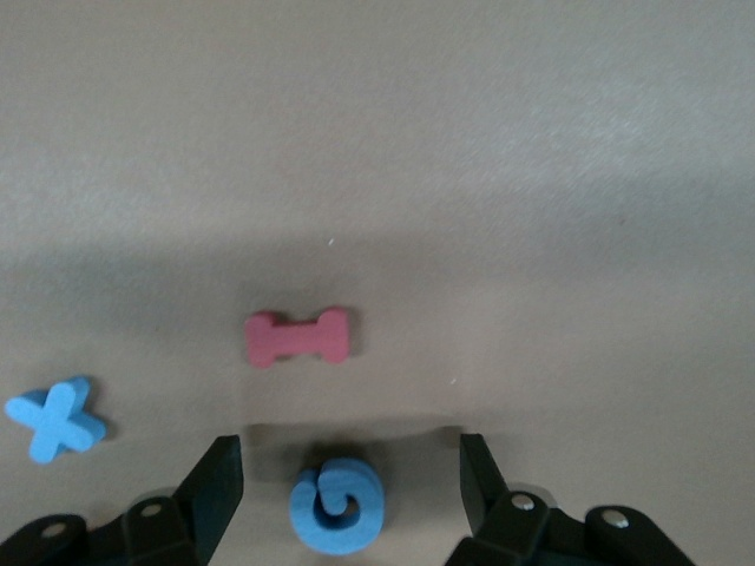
How far above or below the gripper's pointing line does the round blue letter located at 337,508 sit in the in-hand camera?
=> Down: 0.014 meters.
How far do the fingertips need to slide left or right to match up with the round blue letter located at 337,508?
=> Left: 0.003 meters.
